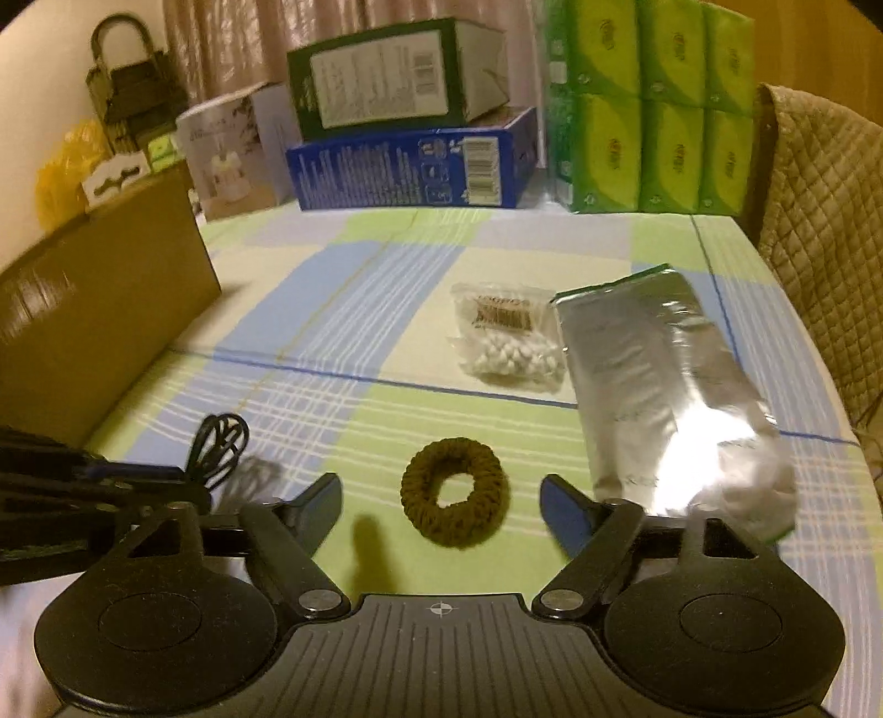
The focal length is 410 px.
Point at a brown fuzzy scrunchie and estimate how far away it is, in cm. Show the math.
Position in the image: (464, 522)
Edges: (405, 513), (502, 471)
Apparent size = √((502 - 405)² + (513 - 471)²) = 106 px
Physical size ≈ 4.5 cm
Distance = focal length · physical size / apparent size = 410 · 4.5 / 106 = 17.4 cm
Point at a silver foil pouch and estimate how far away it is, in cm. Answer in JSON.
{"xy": [679, 429], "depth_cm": 14.2}
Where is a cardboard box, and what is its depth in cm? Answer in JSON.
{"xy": [430, 73], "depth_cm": 32.6}
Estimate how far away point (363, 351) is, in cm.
26.1
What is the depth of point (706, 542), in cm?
7.2
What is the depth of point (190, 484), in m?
0.157
